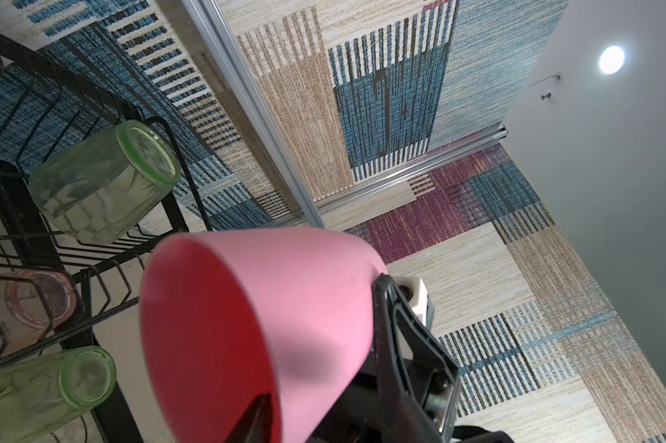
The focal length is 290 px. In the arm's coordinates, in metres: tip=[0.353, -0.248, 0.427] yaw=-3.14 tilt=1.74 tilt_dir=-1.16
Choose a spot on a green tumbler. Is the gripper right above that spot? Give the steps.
Green tumbler: at (40, 392)
Going straight down, the gripper lands at: (321, 418)
Offset right in the image ≈ -0.034 m
Offset up in the image ≈ 0.194 m
Image right, in the arm's axes = (cos(yaw), sin(yaw)) = (cos(-3.14), sin(-3.14)) = (-1.000, -0.002)
Image up, in the arm's axes = (-sin(yaw), cos(yaw)) = (0.002, -1.000)
Move = offset right × image right + offset up × image up = -0.034 × (-1.000, -0.002) + 0.194 × (0.002, -1.000) = (0.034, -0.194) m
Goal = tip + move = (0.353, -0.248) + (0.034, -0.194) = (0.387, -0.442) m
Length of the move = √(0.034² + (-0.194)²) = 0.197 m
Lined up (within 0.02 m)? 0.197 ≥ 0.02, so no
